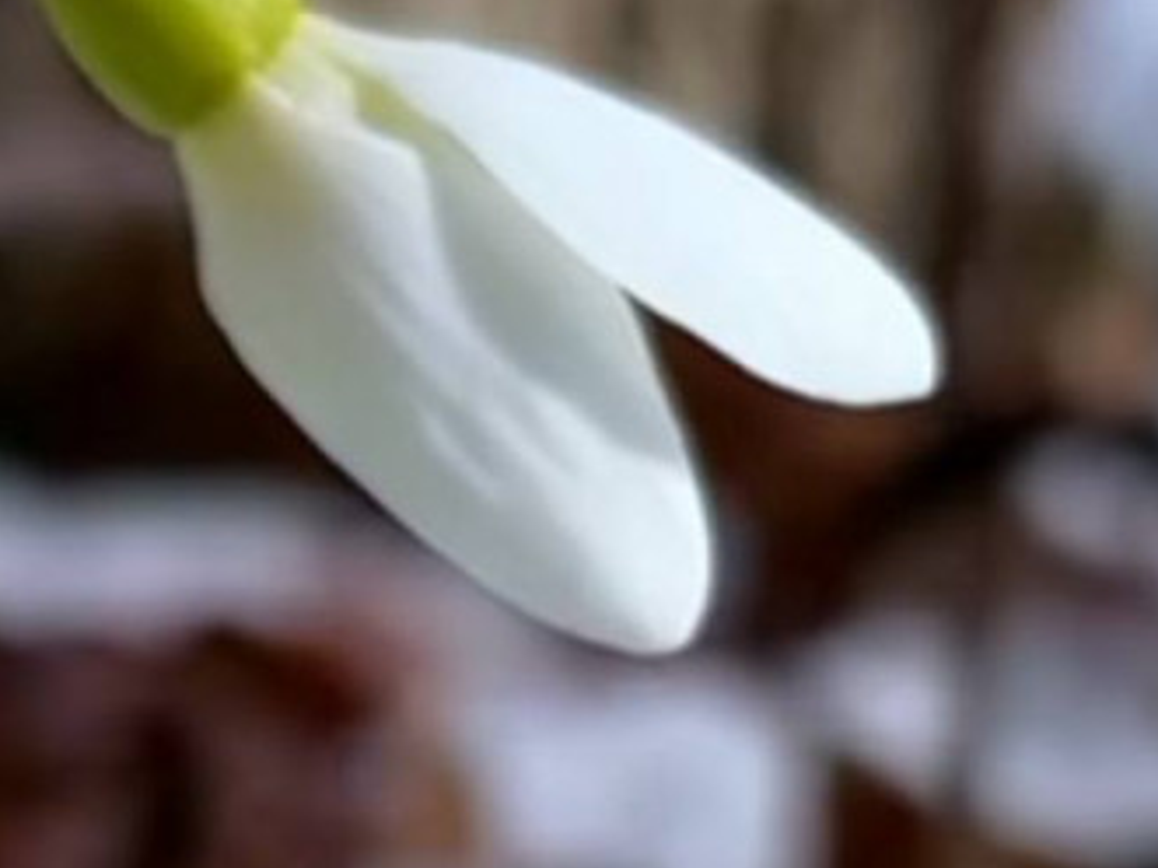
Taking its longest dimension, the white petal at (669, 218) measures about 2.1 cm.
In this image, the depth of the brown fallen leaf at (110, 862) is roughly 42.9 cm.
The straight-line distance between the white petal at (669, 218) and the brown fallen leaf at (110, 862) is 21.2 cm.
